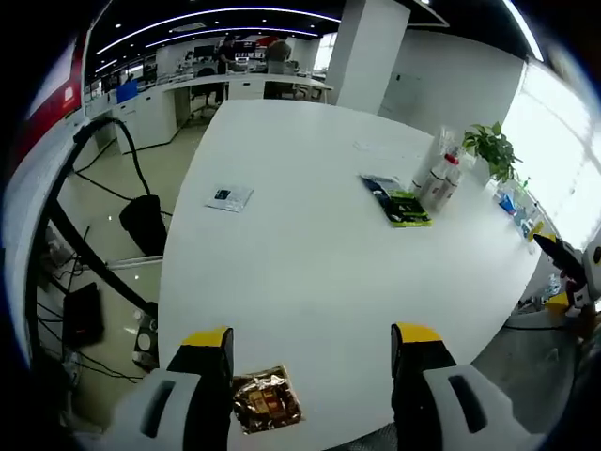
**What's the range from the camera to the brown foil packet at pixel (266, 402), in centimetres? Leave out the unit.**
13.3

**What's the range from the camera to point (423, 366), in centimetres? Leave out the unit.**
5.9

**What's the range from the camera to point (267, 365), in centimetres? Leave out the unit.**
15.8

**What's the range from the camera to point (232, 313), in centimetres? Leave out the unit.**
18.5

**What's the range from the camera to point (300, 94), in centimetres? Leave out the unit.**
342.8

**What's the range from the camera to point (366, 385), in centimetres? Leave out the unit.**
15.6

